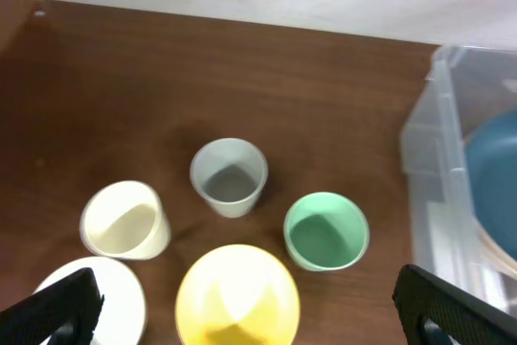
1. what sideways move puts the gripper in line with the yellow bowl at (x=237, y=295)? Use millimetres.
Something like 14 mm to the left.
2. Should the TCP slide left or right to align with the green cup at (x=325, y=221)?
Right for the green cup at (x=325, y=221).
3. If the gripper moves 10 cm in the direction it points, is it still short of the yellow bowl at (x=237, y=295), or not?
Yes.
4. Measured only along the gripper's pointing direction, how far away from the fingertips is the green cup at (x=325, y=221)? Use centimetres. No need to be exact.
Approx. 24 cm.
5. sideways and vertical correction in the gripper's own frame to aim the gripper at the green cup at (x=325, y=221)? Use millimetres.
It's 89 mm to the right and 143 mm down in the gripper's frame.
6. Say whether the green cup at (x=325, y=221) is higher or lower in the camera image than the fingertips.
In the camera image, the green cup at (x=325, y=221) appears higher than the fingertips.
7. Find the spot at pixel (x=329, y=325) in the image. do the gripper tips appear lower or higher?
In the image, the gripper tips appear higher than the spot at pixel (x=329, y=325).
